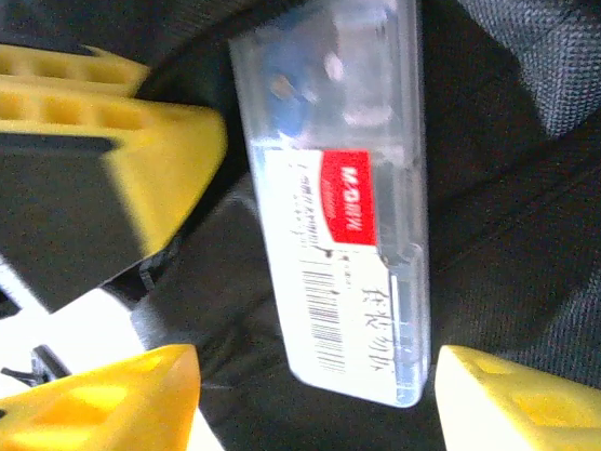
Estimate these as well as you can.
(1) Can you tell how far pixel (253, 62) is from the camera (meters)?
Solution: 0.10 m
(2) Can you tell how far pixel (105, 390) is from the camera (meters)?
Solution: 0.07 m
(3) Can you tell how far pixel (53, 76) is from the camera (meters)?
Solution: 0.11 m
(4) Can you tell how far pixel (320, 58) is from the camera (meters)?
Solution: 0.09 m
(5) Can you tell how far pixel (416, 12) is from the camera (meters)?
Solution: 0.08 m
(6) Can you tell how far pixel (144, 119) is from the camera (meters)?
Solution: 0.10 m
